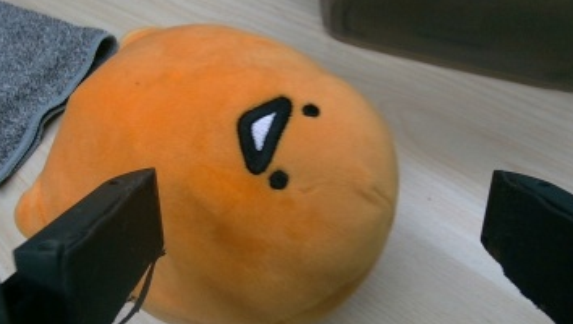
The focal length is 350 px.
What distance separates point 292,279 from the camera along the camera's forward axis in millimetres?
119

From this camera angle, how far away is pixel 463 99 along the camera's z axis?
0.23 m

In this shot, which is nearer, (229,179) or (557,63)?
(229,179)

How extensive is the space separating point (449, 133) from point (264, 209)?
5.82 inches

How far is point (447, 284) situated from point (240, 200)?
0.388ft

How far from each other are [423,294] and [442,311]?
0.037 feet

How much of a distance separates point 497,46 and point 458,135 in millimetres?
85

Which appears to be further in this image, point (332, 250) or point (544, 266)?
point (332, 250)

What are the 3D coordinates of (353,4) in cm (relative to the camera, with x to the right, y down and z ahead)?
(5.4, -12.6, 27.9)

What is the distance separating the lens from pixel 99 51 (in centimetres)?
27.1

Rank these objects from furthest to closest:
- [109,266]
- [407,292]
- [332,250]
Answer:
[407,292]
[332,250]
[109,266]

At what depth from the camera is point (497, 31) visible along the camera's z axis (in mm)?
252

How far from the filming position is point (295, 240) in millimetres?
116

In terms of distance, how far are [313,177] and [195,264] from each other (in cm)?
4.9

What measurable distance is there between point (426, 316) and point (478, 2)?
23.8 centimetres

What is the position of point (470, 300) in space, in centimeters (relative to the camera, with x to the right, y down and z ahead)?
(8.8, 6.6, 16.7)

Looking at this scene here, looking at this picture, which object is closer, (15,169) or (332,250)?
(332,250)

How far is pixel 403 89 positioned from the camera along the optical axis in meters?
0.23

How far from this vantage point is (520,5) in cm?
26.5

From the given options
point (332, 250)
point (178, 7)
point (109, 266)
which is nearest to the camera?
point (109, 266)

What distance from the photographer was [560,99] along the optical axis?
0.22m

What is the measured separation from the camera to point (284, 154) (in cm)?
11.4

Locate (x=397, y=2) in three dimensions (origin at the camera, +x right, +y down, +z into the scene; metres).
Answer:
(0.088, -0.127, 0.276)
